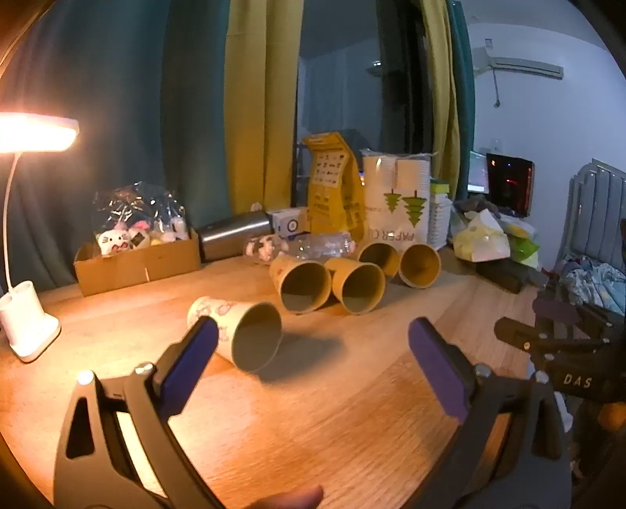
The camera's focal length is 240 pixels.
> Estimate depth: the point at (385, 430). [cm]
Around 15.0 centimeters.
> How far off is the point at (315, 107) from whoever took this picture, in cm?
Around 131.9 centimeters.
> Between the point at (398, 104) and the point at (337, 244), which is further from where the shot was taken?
The point at (398, 104).
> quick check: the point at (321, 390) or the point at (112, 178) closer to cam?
The point at (321, 390).
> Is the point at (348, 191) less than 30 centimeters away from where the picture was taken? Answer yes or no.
No.
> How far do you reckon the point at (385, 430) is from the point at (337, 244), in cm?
Around 32.5 centimeters.
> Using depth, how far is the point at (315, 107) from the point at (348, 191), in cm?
Around 110.7 centimeters.
